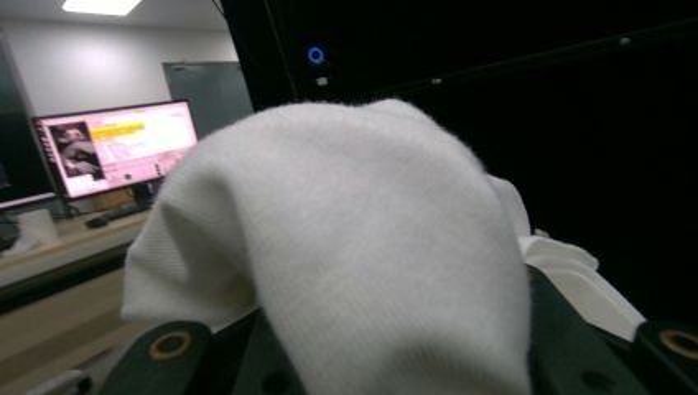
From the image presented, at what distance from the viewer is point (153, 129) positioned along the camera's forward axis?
68.60 inches

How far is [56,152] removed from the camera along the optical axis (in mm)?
1480

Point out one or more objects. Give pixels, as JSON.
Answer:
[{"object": "white cloth", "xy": [354, 247]}]

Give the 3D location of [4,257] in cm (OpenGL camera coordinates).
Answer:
(-111.1, -19.2, -114.4)

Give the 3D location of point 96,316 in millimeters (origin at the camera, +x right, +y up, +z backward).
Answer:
(-877, -413, -1228)

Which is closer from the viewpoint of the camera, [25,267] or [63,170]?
[25,267]

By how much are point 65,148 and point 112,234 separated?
1.846ft

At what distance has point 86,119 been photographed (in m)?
1.554

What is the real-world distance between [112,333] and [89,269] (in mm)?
251

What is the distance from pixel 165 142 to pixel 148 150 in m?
0.089

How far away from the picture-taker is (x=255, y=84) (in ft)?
5.001

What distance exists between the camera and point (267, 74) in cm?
152.0

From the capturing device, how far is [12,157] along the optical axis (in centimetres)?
136.9

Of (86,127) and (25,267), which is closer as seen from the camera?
(25,267)

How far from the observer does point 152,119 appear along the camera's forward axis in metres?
1.736

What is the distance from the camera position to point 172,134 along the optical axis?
1797 mm

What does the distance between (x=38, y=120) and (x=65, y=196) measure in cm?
31.9
